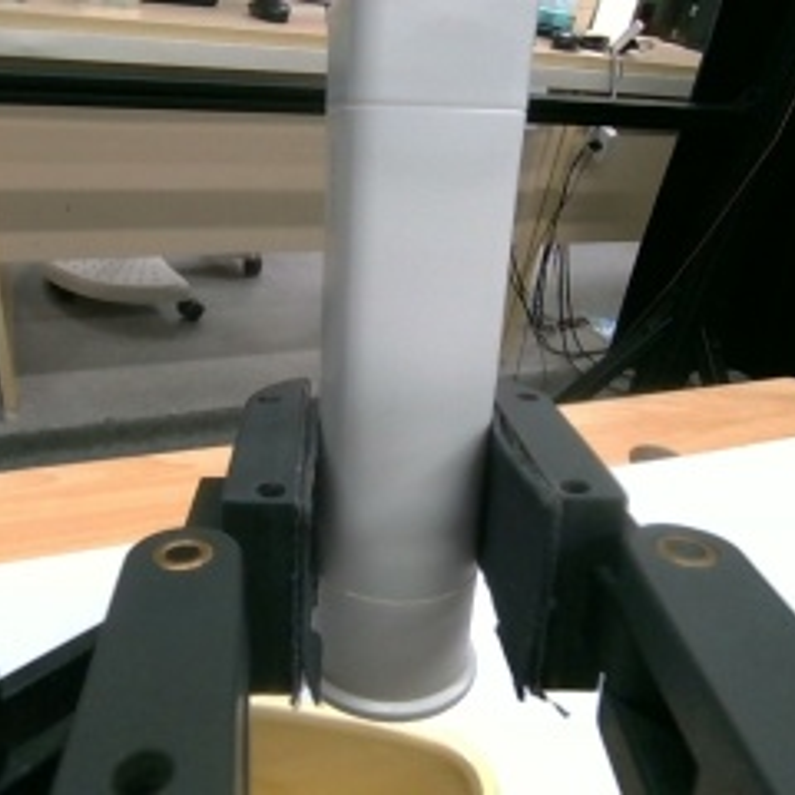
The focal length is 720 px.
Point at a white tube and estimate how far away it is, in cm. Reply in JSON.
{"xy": [432, 57], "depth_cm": 7.6}
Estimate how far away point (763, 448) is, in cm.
52.1
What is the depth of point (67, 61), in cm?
109.8
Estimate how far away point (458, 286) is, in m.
0.084
